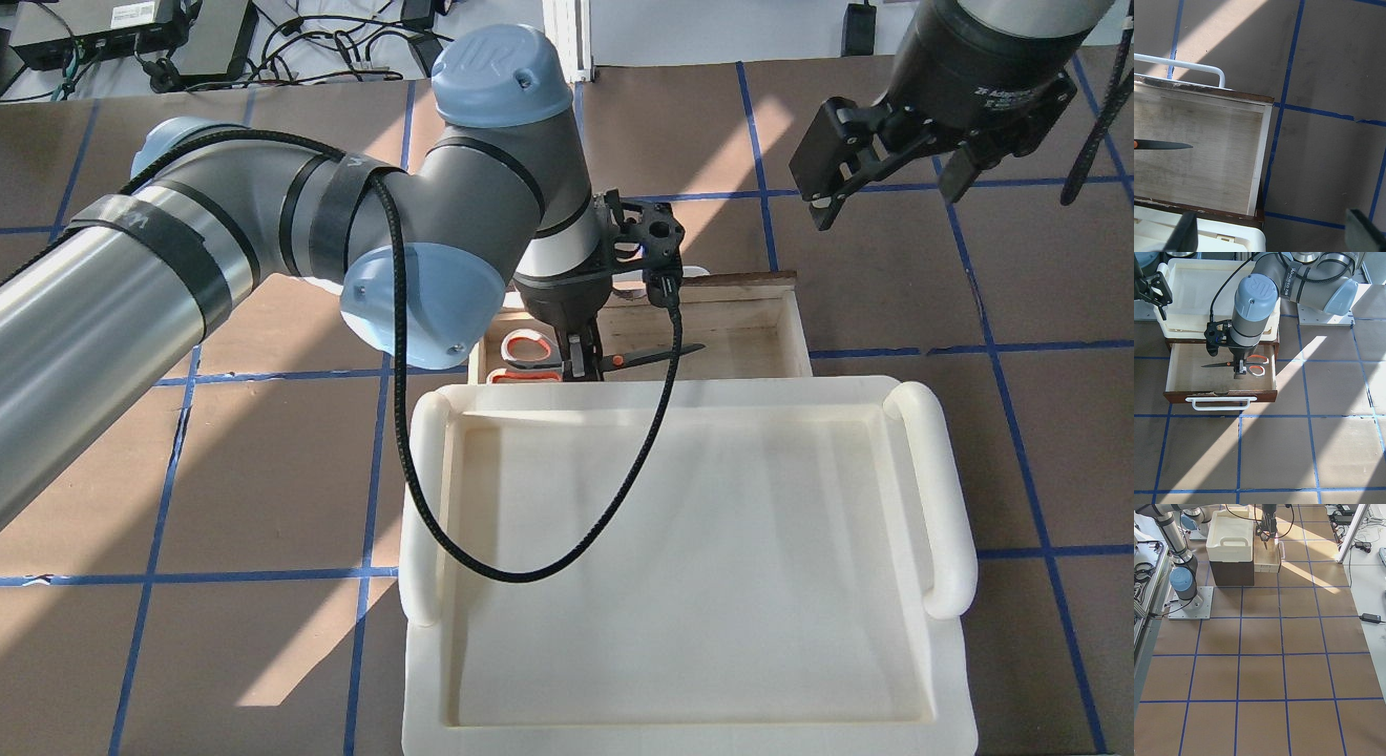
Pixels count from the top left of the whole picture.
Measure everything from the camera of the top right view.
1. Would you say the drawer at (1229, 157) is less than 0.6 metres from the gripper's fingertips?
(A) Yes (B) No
A
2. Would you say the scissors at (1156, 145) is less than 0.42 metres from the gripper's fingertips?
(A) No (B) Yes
B
